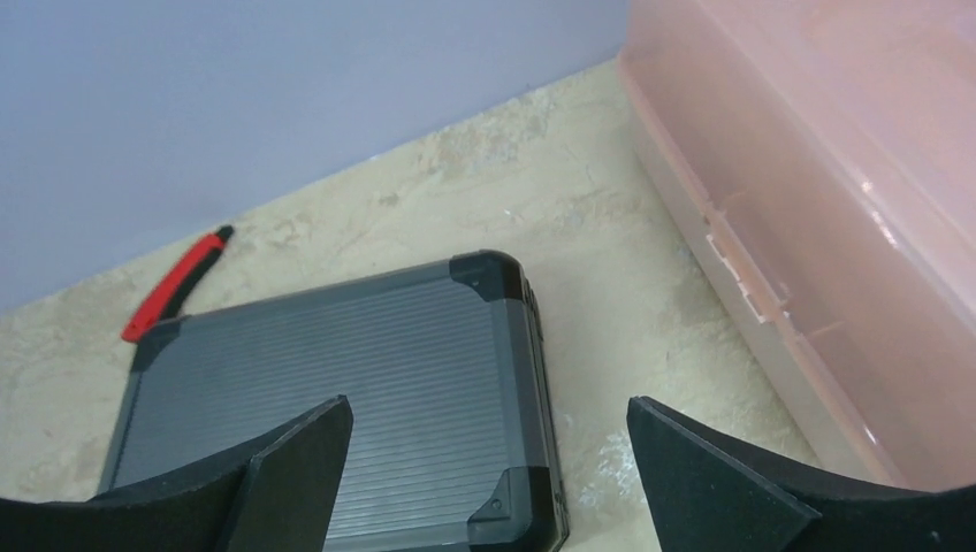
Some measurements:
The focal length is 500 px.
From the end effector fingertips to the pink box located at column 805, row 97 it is 0.213 m.
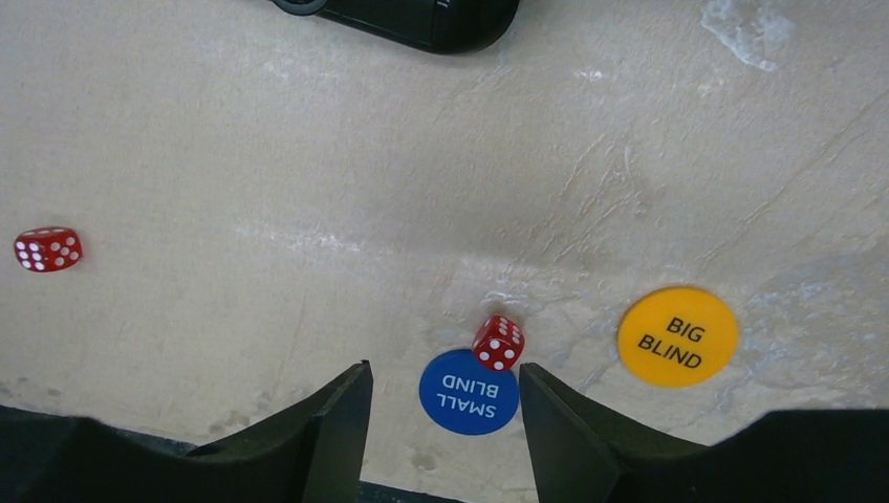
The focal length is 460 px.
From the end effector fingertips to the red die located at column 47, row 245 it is 0.202 m.
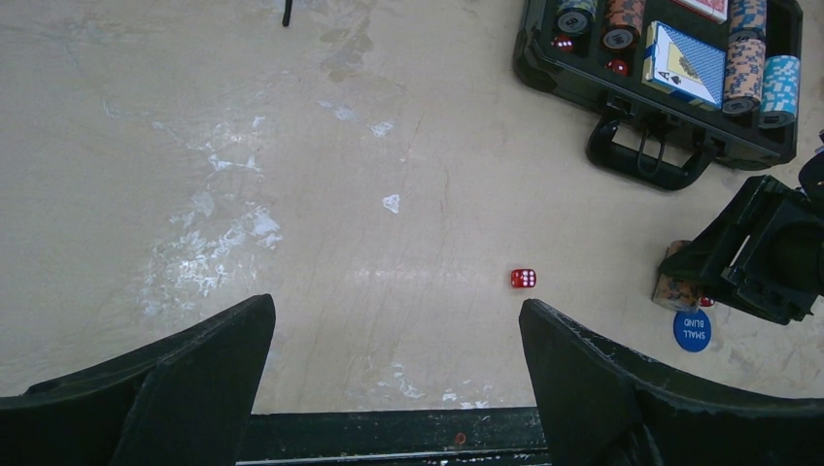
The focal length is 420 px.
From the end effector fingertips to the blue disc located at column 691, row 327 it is 0.436 m.
